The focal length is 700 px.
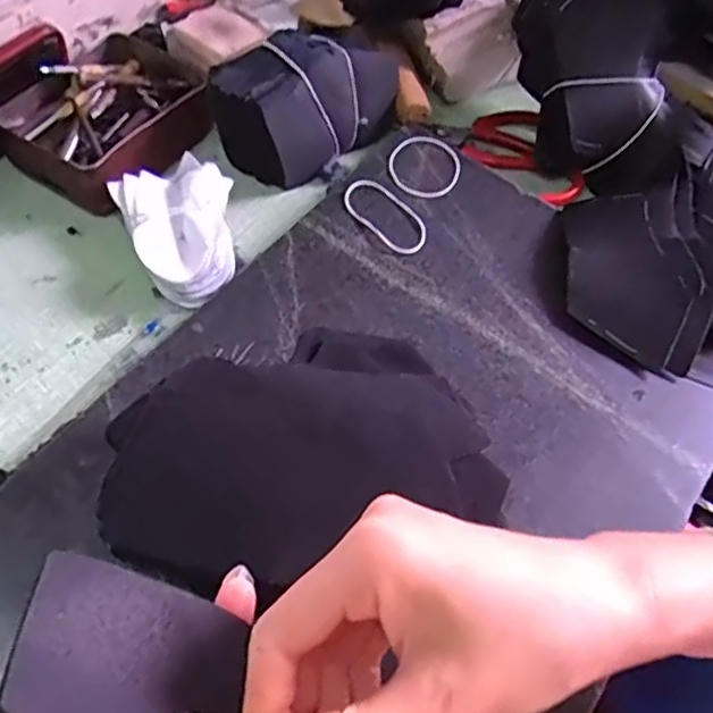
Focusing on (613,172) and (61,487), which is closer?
(61,487)

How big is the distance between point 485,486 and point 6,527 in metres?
0.242

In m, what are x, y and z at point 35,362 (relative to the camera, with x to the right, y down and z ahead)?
(-0.197, 0.004, 0.432)

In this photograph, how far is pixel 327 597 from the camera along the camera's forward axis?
21.7 cm

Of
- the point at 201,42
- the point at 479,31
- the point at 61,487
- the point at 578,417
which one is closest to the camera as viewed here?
the point at 61,487

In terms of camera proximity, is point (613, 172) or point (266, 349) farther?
point (613, 172)

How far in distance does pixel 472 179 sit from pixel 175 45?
247 mm

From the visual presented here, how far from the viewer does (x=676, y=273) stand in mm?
444

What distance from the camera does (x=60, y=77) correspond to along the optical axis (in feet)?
1.670

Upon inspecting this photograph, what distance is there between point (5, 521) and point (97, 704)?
0.591 ft

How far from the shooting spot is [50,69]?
1.635 feet

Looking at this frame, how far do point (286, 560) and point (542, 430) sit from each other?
0.175 m

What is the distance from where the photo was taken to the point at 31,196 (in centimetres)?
50.6

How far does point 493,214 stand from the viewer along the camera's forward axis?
494mm

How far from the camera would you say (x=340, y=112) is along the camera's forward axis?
0.517 m

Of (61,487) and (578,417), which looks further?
(578,417)

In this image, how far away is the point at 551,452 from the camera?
402mm

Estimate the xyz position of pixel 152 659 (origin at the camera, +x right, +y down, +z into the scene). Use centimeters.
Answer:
(-6.8, 10.2, 23.6)

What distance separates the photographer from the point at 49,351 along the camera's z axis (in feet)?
1.438

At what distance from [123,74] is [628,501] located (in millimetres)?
461

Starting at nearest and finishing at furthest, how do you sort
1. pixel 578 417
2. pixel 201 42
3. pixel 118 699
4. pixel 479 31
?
pixel 118 699 → pixel 578 417 → pixel 201 42 → pixel 479 31

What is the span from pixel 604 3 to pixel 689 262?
0.674ft

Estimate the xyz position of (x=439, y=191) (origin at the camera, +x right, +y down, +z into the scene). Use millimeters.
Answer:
(60, -119, 506)
